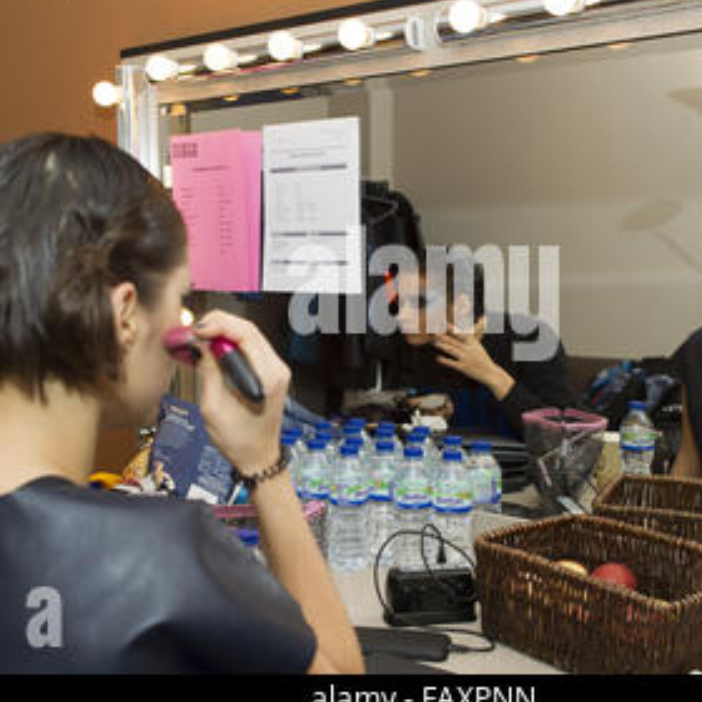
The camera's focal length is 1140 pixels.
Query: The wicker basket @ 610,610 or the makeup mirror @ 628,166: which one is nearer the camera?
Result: The wicker basket
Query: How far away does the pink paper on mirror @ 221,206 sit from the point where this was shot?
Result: 2.10 m
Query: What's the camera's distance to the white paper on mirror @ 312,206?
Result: 1.98 m
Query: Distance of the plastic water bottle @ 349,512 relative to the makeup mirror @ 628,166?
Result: 0.69 m
